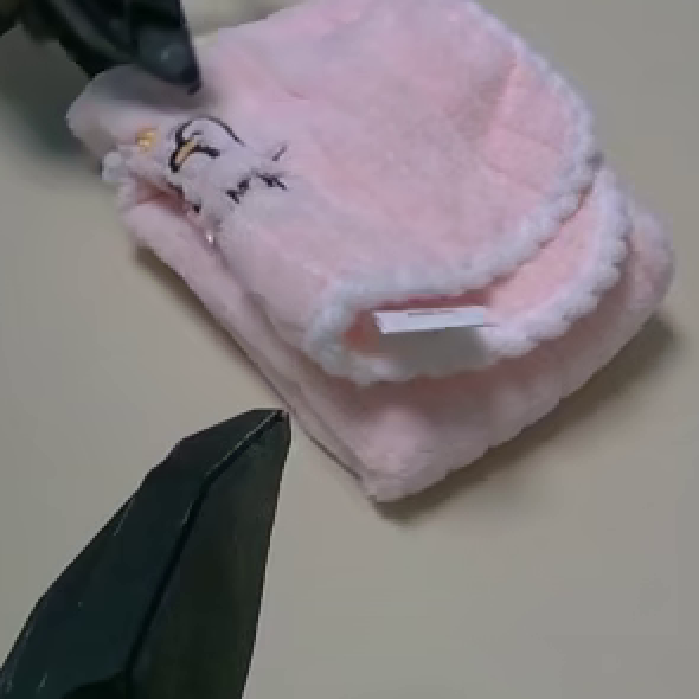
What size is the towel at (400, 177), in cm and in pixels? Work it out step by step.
Real span: about 12.0 cm
Edges: (228, 330), (539, 56)
Span in the image = sqrt((539 - 228)^2 + (330 - 56)^2) = 414 px
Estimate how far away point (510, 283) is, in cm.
23.8
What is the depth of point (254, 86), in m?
0.29
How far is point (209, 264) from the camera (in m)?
0.26
